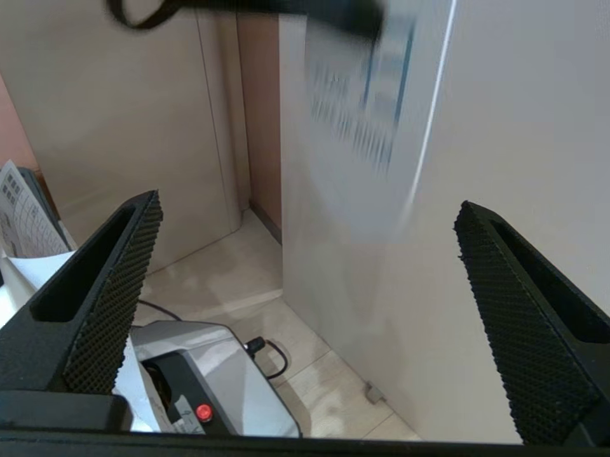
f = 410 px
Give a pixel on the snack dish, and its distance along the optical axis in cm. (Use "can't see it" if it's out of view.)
can't see it
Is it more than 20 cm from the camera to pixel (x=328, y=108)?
Yes.
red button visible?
Yes.
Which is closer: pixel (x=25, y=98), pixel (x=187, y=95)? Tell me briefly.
Pixel (x=25, y=98), I think.
